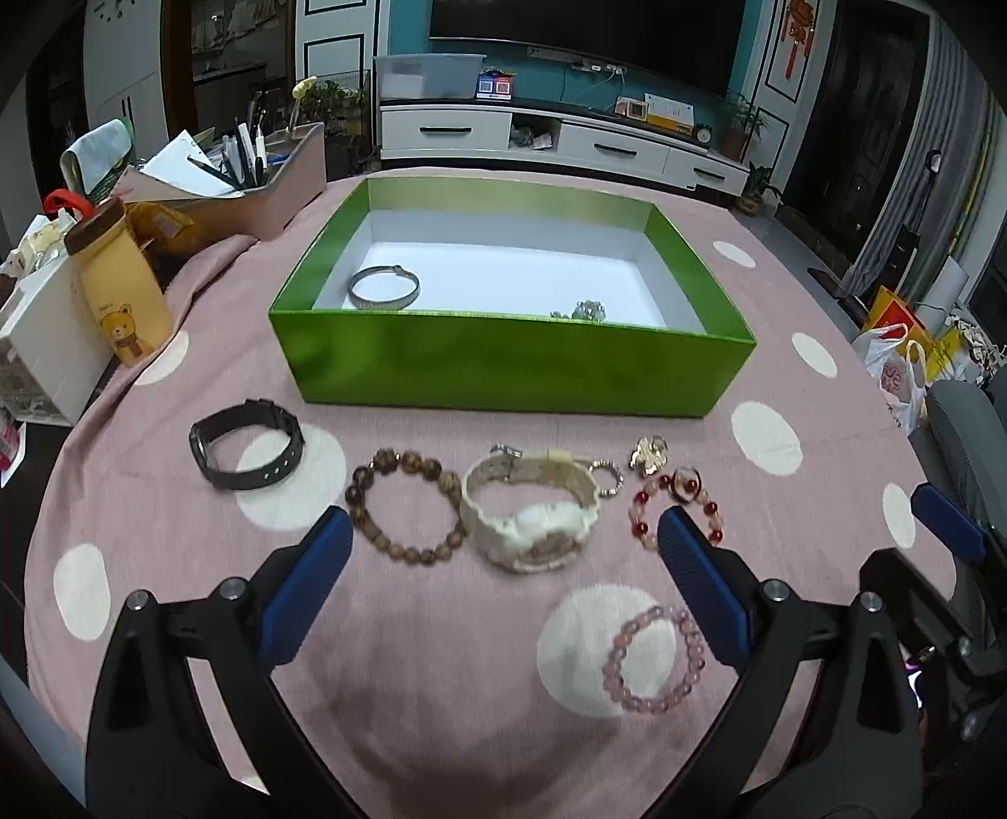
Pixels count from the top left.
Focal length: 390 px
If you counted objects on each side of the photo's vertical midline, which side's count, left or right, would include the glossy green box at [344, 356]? left
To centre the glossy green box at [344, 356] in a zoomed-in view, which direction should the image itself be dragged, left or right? right
